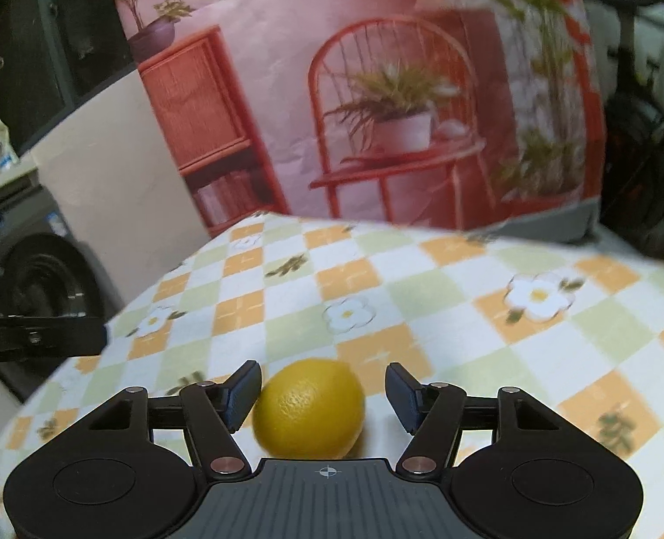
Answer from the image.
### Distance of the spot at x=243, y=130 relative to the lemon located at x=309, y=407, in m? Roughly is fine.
0.66

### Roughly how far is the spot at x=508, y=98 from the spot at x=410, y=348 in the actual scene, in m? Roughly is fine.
0.77

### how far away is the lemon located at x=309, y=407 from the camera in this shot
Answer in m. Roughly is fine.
0.12

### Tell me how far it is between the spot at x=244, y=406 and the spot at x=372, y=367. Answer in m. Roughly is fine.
0.11

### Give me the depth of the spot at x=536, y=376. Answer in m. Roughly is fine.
0.16

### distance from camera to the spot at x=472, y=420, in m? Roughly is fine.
0.08

